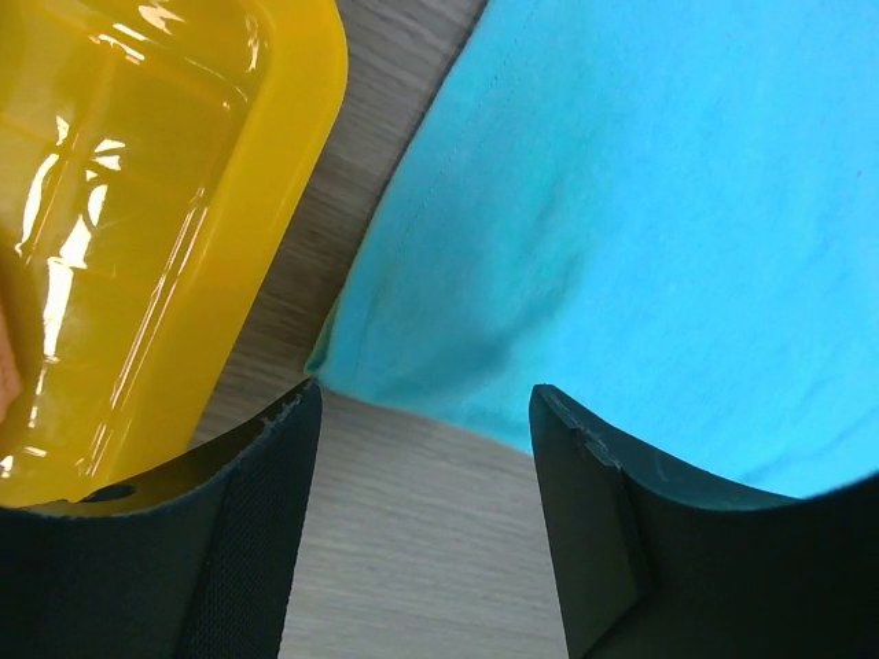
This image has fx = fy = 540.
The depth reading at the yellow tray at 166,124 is 131 millimeters.
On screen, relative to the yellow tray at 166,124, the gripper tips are lower.
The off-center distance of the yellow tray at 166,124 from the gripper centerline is 63 millimeters left.
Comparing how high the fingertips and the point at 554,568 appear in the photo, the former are higher.
